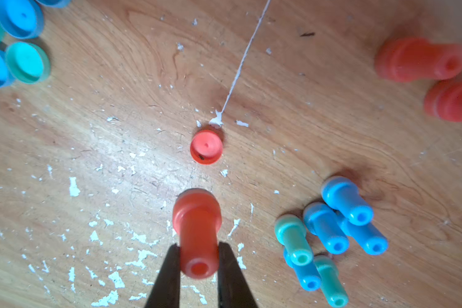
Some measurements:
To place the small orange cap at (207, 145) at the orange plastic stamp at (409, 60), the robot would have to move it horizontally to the right in the image.
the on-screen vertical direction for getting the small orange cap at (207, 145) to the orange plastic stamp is up
